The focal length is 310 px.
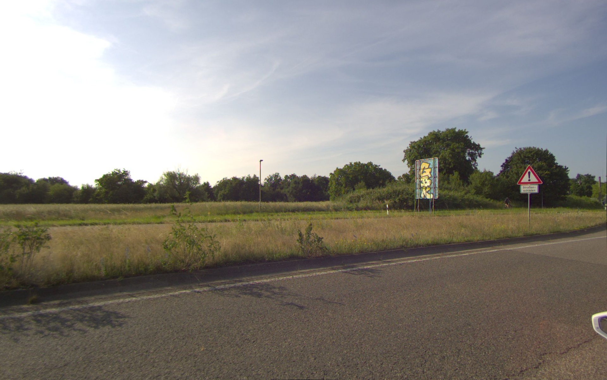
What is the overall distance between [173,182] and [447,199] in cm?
5669

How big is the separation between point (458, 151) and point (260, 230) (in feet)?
208

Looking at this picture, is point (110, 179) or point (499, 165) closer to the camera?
point (499, 165)

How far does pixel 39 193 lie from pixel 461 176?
317ft

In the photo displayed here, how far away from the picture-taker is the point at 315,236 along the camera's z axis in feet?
21.2

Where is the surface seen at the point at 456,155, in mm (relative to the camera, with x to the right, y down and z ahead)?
(31057, -7308, 63954)

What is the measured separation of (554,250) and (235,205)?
2525 centimetres

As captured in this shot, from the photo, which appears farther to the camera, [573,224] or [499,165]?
[499,165]

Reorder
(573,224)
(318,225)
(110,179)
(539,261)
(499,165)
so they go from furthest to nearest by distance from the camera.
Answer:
(110,179) > (499,165) > (573,224) > (318,225) > (539,261)

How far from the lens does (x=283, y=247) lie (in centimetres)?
651

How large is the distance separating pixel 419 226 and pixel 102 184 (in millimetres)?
81150

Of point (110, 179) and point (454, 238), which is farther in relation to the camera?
point (110, 179)

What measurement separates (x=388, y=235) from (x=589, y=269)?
4.05m

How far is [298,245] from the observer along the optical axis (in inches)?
263

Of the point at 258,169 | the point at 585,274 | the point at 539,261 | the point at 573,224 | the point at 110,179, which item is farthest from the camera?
the point at 110,179

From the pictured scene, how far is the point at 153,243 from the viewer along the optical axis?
223 inches

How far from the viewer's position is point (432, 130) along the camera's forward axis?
2654 inches

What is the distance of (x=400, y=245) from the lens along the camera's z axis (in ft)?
25.4

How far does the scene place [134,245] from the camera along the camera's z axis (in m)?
5.74

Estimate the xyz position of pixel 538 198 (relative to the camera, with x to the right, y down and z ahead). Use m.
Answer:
(41.25, 0.97, 55.25)

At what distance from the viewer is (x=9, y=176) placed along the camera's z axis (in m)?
77.4

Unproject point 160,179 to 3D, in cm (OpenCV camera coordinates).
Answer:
(-3290, -279, 7036)

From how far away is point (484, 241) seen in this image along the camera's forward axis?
9311 mm
